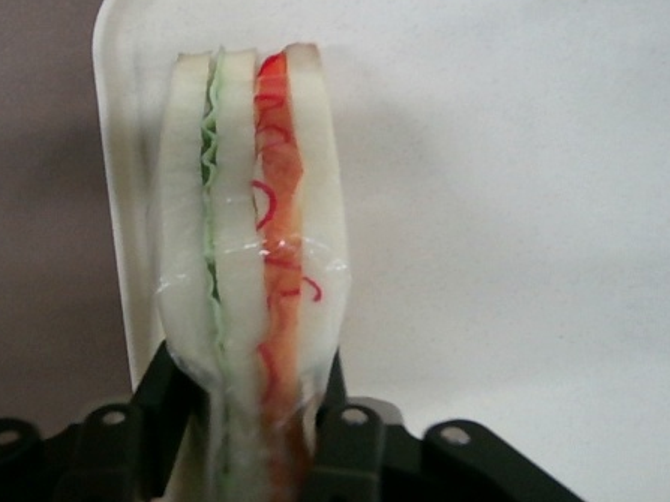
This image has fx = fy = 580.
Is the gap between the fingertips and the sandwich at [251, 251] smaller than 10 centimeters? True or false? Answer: True
